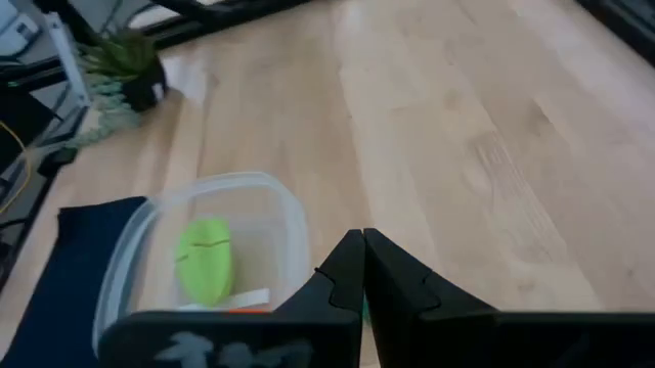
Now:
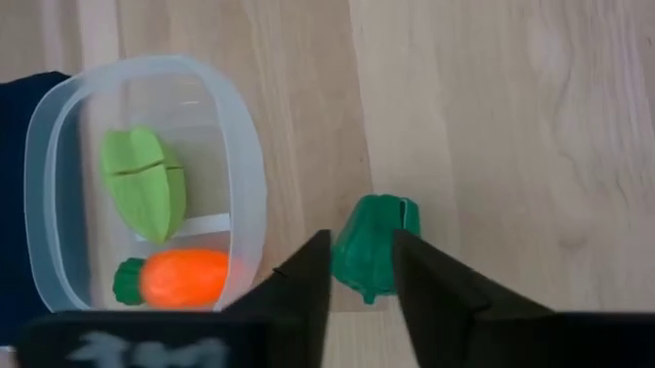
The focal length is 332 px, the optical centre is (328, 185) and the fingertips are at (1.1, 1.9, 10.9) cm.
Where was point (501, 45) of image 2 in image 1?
[452, 177]
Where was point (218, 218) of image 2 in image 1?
[258, 293]
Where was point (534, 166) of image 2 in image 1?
[487, 240]
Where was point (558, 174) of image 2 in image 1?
[503, 243]
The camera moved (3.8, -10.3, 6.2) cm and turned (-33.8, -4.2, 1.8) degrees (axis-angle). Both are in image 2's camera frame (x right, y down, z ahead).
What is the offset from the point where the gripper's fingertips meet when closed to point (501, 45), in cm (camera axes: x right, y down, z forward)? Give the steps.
Same point in image 1: (452, 177)
Lens distortion: small
Corrected for the turn = (452, 177) rotated by (33.8, 4.2, -1.8) degrees = (510, -60)
Disparity in y = -60 - 45 = -105 px
Pixels from centre = -60 - 185 = -245 px
Depth = (focal length * move down - pixels from centre * move ahead) / disparity = (332 * (-10.3) - (-245) * 6.2) / (-105) = (-3419.6 - (-1519)) / (-105) = -1900.6 / (-105) = 18.1 cm
Right of the camera ≈ 9.6 cm
Down from the camera ≈ -7.7 cm
Offset = (right, down, depth) - fingertips = (9.6, -7.7, 18.1) - (1.1, 1.9, 10.9) = (8.5, -9.6, 7.2) cm
If I closed now, would that point be between the fingertips? no
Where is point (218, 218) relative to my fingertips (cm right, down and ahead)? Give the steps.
Same point in image 1: (258, 293)
Lens distortion: small
Corrected for the turn = (258, 293) rotated by (33.8, 4.2, -1.8) degrees = (285, 93)
Disparity in y = 93 - 218 = -125 px
Pixels from centre = 93 - 185 = -92 px
Depth = (focal length * move down - pixels from centre * move ahead) / disparity = (332 * (-10.3) - (-92) * 6.2) / (-125) = (-3419.6 - (-570.4)) / (-125) = -2849.2 / (-125) = 22.8 cm
Right of the camera = (x - centre x) * depth / focal length = (218 - 328) * 22.8 / 332 = -7.6 cm
Down from the camera = (y - centre y) * depth / focal length = (218 - 185) * 22.8 / 332 = 2.3 cm
Offset = (right, down, depth) - fingertips = (-7.6, 2.3, 22.8) - (1.1, 1.9, 10.9) = (-8.7, 0.4, 11.9) cm
If I closed now, would that point be between the fingertips? no
